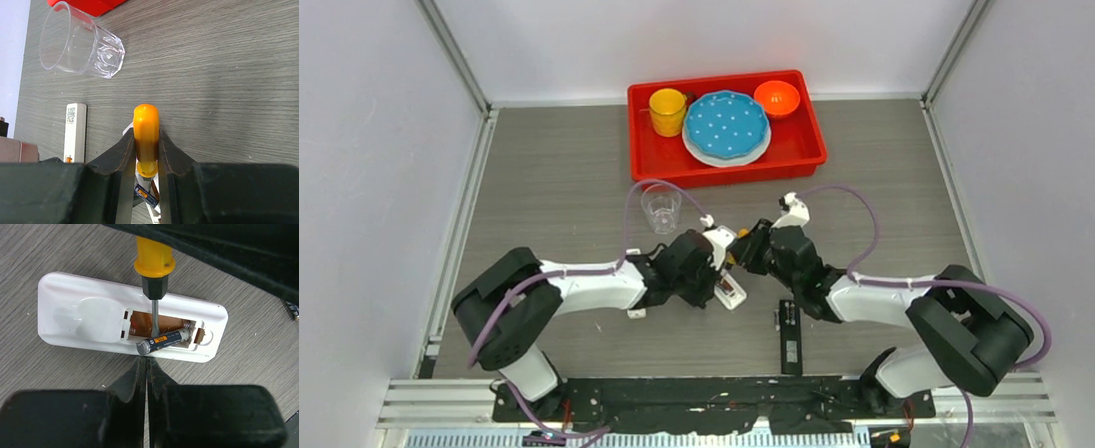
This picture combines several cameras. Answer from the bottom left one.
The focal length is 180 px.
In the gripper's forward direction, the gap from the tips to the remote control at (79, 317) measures 0.5 cm.
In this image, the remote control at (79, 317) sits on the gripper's left.
